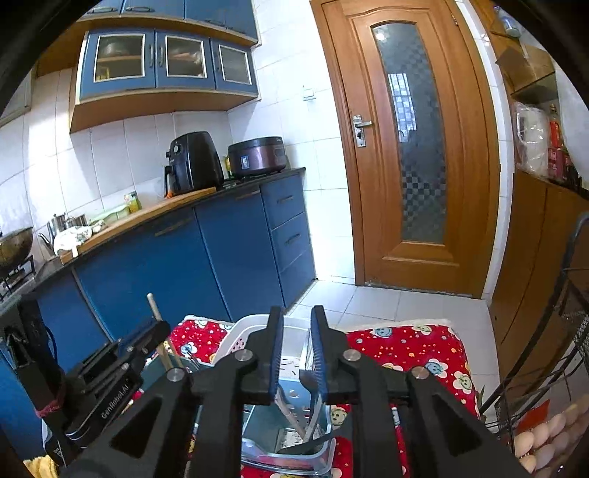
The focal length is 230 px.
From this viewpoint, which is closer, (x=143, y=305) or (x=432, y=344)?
(x=432, y=344)

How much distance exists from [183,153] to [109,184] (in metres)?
0.422

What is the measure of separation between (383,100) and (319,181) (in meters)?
0.612

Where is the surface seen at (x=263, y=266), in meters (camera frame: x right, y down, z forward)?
(-0.155, 0.050, 1.086)

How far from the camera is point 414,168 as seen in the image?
98.5 cm

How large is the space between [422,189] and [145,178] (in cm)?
144.7

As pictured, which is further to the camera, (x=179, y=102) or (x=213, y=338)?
(x=179, y=102)

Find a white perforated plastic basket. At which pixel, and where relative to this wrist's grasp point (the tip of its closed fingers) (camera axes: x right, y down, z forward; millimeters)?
(236, 342), offset (-90, 93, 182)

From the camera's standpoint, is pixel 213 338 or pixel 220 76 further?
pixel 220 76

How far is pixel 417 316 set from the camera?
1.084 m

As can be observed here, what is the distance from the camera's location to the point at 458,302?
1.074 meters

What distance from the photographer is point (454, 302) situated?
108.7 centimetres

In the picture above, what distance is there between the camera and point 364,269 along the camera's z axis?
1.392m

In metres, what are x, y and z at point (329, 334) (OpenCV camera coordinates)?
(0.015, 0.034, 0.093)

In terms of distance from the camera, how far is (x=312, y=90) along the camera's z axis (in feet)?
3.373

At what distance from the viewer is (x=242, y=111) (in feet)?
4.220

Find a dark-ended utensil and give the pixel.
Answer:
[309,438]

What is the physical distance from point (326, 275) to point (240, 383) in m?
1.524

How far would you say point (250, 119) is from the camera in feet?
4.231
